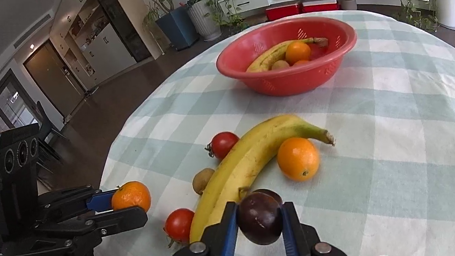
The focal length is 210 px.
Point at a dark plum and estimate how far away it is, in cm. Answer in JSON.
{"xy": [260, 216], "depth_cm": 10.7}
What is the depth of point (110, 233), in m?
0.124
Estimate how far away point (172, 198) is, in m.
0.221
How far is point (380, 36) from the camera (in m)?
0.297
